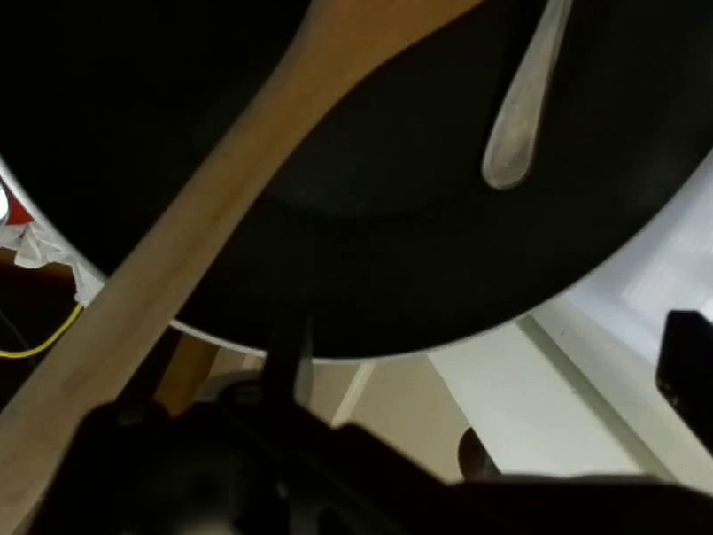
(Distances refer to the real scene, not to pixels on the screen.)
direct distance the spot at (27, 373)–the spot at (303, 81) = 1492 millimeters
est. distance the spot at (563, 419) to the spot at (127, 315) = 370 millimeters
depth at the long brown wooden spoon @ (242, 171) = 169 millimeters
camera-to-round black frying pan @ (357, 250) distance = 257 millimeters
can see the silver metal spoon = yes
